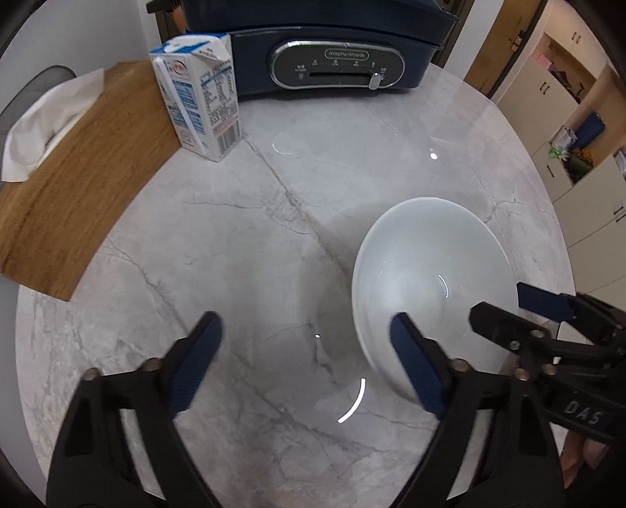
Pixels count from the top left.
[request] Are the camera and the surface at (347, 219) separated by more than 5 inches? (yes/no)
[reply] Yes.
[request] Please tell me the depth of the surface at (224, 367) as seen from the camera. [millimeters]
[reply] 137 millimeters.
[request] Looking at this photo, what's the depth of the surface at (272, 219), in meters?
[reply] 0.177 meters.
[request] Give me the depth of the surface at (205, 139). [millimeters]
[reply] 157 millimeters.
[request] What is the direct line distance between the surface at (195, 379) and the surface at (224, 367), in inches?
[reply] 2.5 inches.
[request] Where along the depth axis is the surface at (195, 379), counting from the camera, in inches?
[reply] 3.1 inches.
